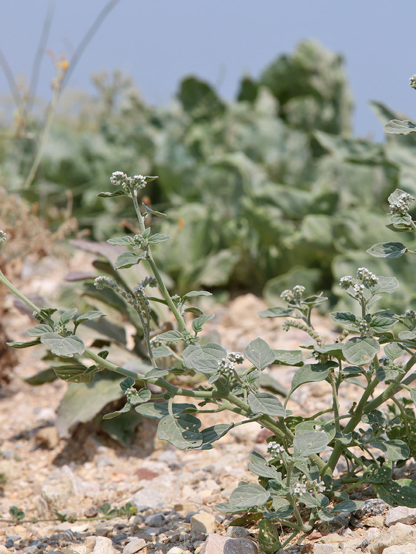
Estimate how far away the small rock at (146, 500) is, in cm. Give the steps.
Edge pixels: (132, 500), (165, 500)
Actual size ≈ 2.1 cm
Size in pixels = 165 − 132 = 33 px
Focal length ≈ 4210 px
Distance from the camera = focal length × actual size / size in pixels = 4210 × 2.1 / 33 = 267.9 cm
